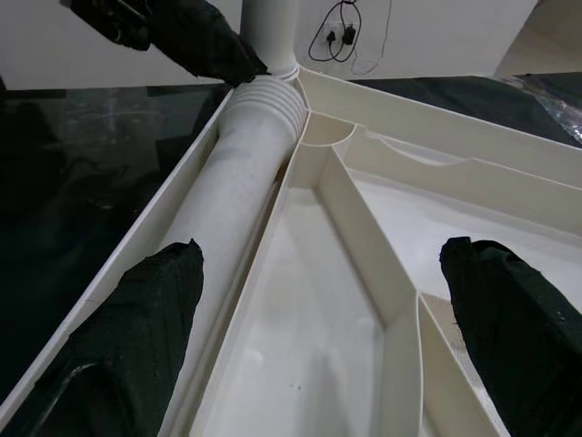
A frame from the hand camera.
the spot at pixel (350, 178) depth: 210 mm
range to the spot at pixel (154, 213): 165 mm
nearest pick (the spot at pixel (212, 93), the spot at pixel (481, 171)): The spot at pixel (481, 171)
